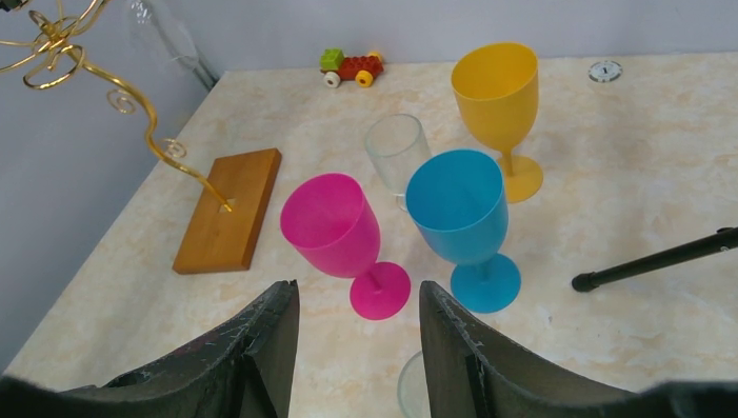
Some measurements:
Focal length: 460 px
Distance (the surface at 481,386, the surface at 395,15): 72.5 cm
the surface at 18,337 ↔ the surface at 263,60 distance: 64.9 cm
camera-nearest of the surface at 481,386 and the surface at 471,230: the surface at 481,386
